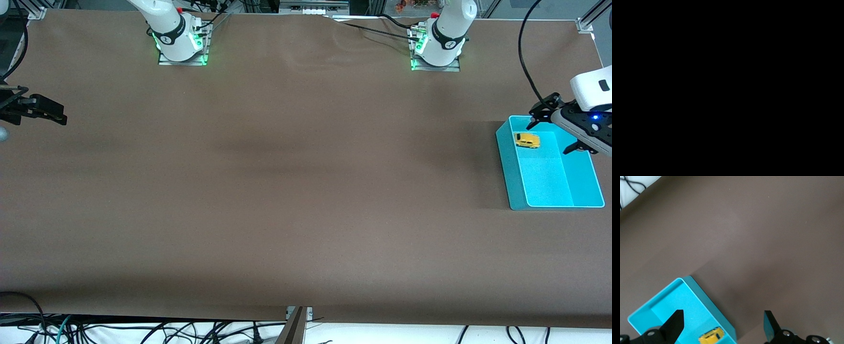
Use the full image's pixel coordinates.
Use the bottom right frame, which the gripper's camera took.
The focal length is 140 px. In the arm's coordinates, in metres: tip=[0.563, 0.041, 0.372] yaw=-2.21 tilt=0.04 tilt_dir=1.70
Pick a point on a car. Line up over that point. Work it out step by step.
Car: at (711, 336)
Spot straight below the gripper: (733, 266)
Gap right in the picture ~ -0.090 m
Gap up in the picture ~ -0.274 m
Picture right, in the arm's axes = (cos(yaw), sin(yaw)) = (cos(-2.21), sin(-2.21)) = (-0.597, -0.803)
Picture up, in the arm's axes = (-sin(yaw), cos(yaw)) = (0.803, -0.597)
Move = gap right * picture right + gap up * picture up = -0.090 * (-0.597, -0.803) + (-0.274) * (0.803, -0.597) = (-0.166, 0.236) m
Target = tip + move = (0.563, 0.041) + (-0.166, 0.236) = (0.397, 0.277) m
Distance to move = sqrt((-0.166)**2 + 0.236**2) = 0.289 m
Lined up to begin with (within 0.02 m)? 0.289 >= 0.02, so no
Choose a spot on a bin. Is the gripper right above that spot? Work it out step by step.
Bin: at (714, 309)
Spot straight below the gripper: (733, 266)
Gap right in the picture ~ -0.072 m
Gap up in the picture ~ -0.159 m
Picture right, in the arm's axes = (cos(yaw), sin(yaw)) = (cos(-2.21), sin(-2.21)) = (-0.597, -0.803)
Picture up, in the arm's axes = (-sin(yaw), cos(yaw)) = (0.803, -0.597)
Move = gap right * picture right + gap up * picture up = -0.072 * (-0.597, -0.803) + (-0.159) * (0.803, -0.597) = (-0.085, 0.153) m
Target = tip + move = (0.563, 0.041) + (-0.085, 0.153) = (0.478, 0.194) m
Distance to move = sqrt((-0.085)**2 + 0.153**2) = 0.175 m
Lined up (within 0.02 m)? 0.175 >= 0.02, so no
